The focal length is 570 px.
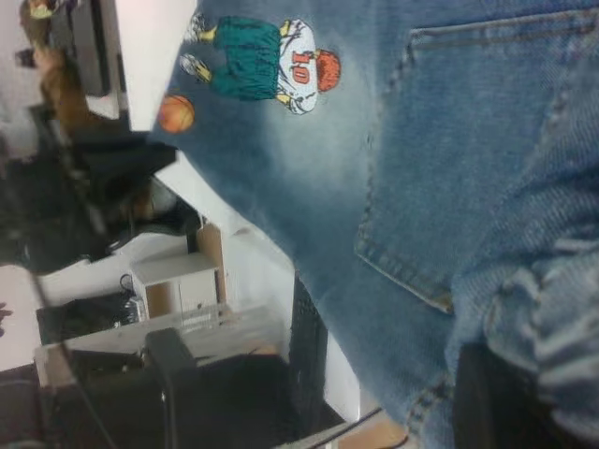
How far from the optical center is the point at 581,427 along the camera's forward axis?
10.4 cm

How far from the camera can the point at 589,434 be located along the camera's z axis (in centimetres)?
10.2

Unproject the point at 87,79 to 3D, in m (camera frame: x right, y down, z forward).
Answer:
(-0.643, -0.469, 1.786)

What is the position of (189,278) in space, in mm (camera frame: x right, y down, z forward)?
(-562, 262, 3057)

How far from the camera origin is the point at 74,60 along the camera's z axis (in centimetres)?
193.0

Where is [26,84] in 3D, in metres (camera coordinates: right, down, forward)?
(-1.159, -0.629, 2.491)

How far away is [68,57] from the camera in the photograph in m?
2.006

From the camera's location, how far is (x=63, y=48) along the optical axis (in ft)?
6.687

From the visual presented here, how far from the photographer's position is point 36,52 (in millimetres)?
2224

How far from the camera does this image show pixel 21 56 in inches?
96.97

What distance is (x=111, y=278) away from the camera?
2.999 m

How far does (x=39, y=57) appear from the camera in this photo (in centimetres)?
218.3
